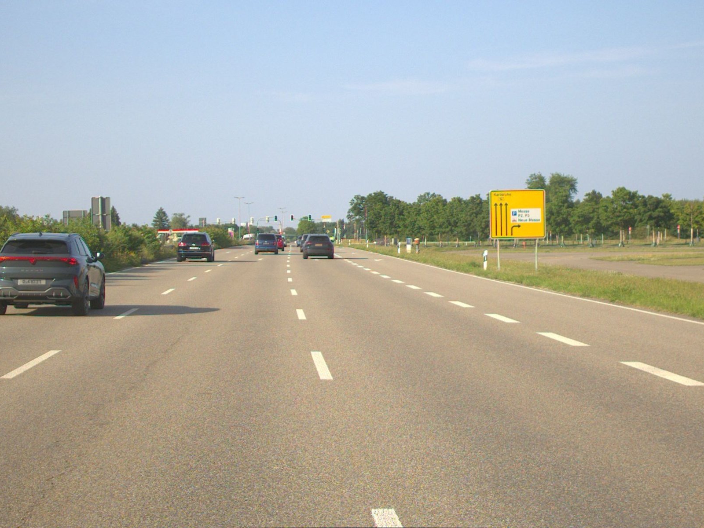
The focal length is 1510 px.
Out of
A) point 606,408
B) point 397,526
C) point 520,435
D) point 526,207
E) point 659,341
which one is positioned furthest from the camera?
point 526,207

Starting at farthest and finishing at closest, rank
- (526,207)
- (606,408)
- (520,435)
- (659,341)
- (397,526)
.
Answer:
(526,207)
(659,341)
(606,408)
(520,435)
(397,526)

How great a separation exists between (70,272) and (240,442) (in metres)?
16.6

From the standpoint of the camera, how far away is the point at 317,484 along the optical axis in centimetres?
940

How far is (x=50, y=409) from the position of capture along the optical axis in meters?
13.3

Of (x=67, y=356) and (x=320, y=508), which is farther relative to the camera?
(x=67, y=356)

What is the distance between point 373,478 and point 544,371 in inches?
330

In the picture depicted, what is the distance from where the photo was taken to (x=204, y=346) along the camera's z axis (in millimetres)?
21042

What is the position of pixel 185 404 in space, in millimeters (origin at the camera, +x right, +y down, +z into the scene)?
(-1536, 1283, 13882)

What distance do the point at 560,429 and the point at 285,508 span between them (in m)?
4.25

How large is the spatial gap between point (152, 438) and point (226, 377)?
502 cm

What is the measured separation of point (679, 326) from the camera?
26463mm

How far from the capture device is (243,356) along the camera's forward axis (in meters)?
19.4

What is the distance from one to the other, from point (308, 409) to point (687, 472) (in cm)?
441

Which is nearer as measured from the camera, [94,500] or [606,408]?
[94,500]

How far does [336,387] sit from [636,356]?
5.86 metres

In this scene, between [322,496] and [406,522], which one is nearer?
[406,522]

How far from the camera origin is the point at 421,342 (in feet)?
72.2

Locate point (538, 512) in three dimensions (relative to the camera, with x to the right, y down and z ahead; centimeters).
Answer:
(107, 141, 862)

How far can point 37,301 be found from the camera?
27456mm

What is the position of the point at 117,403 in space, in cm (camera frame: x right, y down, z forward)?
(-214, 127, 1379)

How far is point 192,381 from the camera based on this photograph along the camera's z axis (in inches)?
631

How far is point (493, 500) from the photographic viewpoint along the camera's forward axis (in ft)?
29.2
